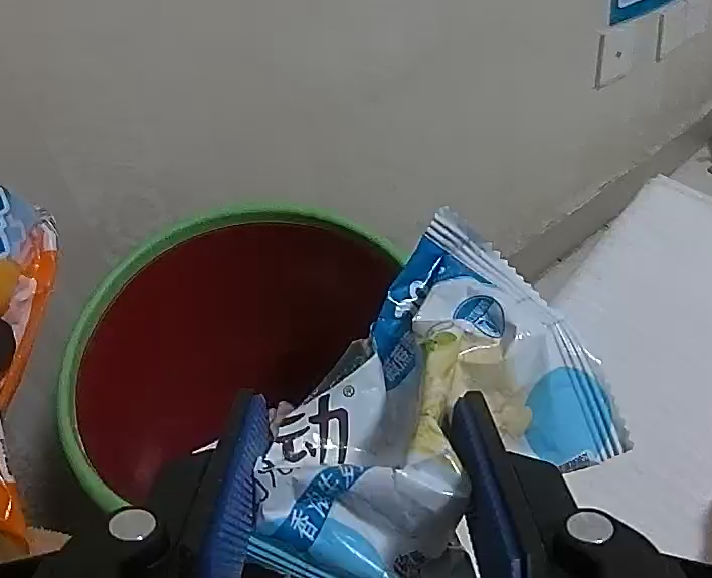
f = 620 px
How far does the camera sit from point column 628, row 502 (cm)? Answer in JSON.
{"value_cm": 28.3}
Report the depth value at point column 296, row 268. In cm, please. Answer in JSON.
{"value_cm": 45.1}
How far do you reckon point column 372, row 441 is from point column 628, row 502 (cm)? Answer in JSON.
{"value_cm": 22.9}
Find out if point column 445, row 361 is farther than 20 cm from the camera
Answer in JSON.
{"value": false}
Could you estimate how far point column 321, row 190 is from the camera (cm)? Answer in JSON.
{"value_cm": 62.5}
